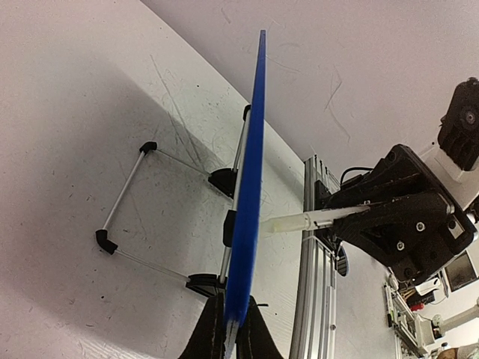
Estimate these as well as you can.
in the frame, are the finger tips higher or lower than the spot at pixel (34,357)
higher
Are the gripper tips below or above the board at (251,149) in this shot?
below
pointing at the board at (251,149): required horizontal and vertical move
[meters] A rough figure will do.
0.01 to the right, 0.06 up
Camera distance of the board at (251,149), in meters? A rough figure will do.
0.08
